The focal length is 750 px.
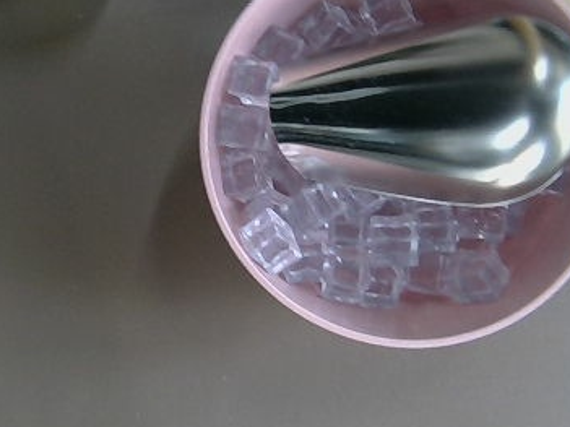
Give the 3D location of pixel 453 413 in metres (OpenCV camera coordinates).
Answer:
(0.095, 0.114, 0.439)

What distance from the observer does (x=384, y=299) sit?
354mm

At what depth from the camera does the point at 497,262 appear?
35.6cm

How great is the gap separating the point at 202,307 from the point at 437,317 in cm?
14.0

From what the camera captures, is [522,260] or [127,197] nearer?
[522,260]

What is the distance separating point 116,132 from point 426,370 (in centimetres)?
22.3

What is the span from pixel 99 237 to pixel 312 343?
0.135m

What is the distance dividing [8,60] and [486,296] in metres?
0.285

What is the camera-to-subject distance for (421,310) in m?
0.348

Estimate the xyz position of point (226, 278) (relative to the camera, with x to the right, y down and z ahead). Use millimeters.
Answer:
(-33, 37, 425)

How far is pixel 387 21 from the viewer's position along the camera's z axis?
1.180 feet

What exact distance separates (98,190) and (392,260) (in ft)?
0.558

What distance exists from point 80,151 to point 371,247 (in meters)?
0.175

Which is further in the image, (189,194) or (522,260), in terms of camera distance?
(189,194)

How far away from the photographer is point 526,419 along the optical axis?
0.445 m

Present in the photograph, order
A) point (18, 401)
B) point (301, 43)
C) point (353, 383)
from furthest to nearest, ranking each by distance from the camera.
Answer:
point (353, 383) > point (18, 401) > point (301, 43)

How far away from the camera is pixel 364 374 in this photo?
43.4 centimetres

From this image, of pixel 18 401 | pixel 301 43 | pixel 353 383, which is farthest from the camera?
pixel 353 383

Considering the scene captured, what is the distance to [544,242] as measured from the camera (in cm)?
35.0

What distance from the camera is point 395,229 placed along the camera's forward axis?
360 millimetres

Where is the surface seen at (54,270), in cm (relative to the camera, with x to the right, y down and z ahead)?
(-13.0, 3.2, 41.2)

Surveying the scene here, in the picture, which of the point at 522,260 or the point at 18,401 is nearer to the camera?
the point at 522,260

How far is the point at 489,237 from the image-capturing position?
0.364m
